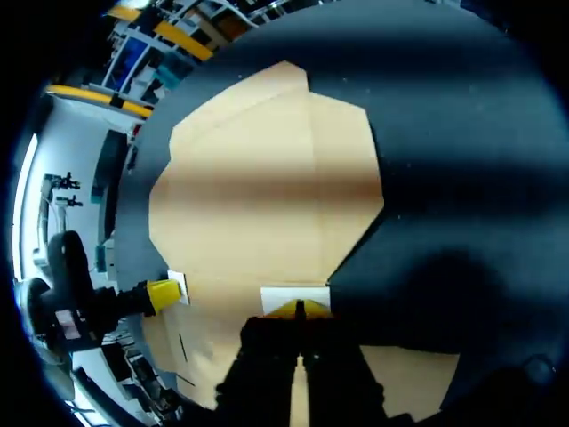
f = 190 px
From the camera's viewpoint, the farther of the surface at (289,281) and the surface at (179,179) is the surface at (179,179).
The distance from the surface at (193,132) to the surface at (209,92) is 7.5 cm.
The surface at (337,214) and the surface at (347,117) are 6.1 cm apart.
